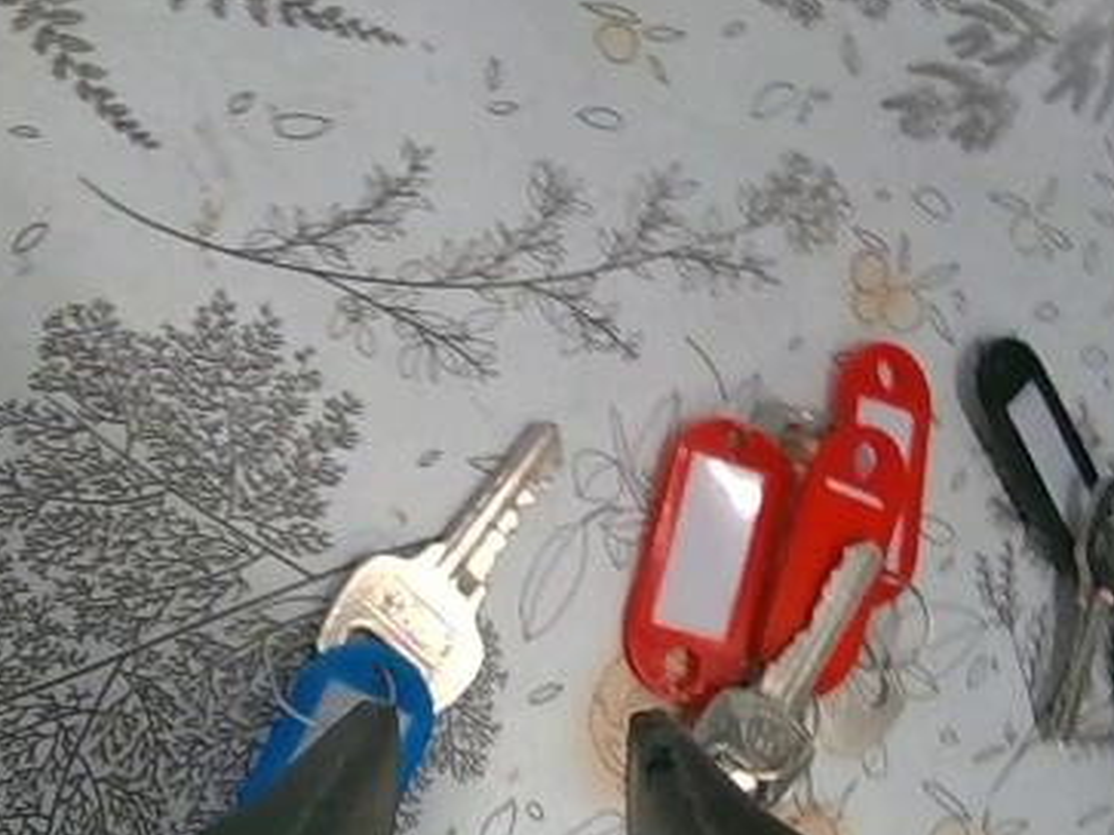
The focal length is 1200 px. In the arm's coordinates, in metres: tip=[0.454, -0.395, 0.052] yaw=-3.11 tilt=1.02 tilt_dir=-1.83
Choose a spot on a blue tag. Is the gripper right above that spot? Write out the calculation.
Blue tag: at (372, 670)
Where the gripper would land: (408, 726)
Error right in the picture ≈ -0.006 m
Error up in the picture ≈ 0.008 m
Picture right, in the arm's axes = (cos(yaw), sin(yaw)) = (cos(-3.11), sin(-3.11)) = (-1.000, -0.032)
Picture up, in the arm's axes = (-sin(yaw), cos(yaw)) = (0.032, -1.000)
Move = error right · picture right + error up · picture up = -0.006 · (-1.000, -0.032) + 0.008 · (0.032, -1.000) = (0.006, -0.008) m
New position = tip + move = (0.454, -0.395) + (0.006, -0.008) = (0.460, -0.403) m
Distance to move = √(0.006² + (-0.008)²) = 0.010 m
Lined up (within 0.02 m)? 0.010 < 0.02, so yes
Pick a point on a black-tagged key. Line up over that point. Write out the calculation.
Black-tagged key: at (1063, 495)
Where the gripper would land: (408, 726)
Error right in the picture ≈ 0.134 m
Error up in the picture ≈ 0.043 m
Picture right, in the arm's axes = (cos(yaw), sin(yaw)) = (cos(-3.11), sin(-3.11)) = (-1.000, -0.032)
Picture up, in the arm's axes = (-sin(yaw), cos(yaw)) = (0.032, -1.000)
Move = error right · picture right + error up · picture up = 0.134 · (-1.000, -0.032) + 0.043 · (0.032, -1.000) = (-0.133, -0.047) m
New position = tip + move = (0.454, -0.395) + (-0.133, -0.047) = (0.321, -0.442) m
Distance to move = √((-0.133)² + (-0.047)²) = 0.141 m
Lined up before the move (within 0.02 m)? 0.141 ≥ 0.02, so no
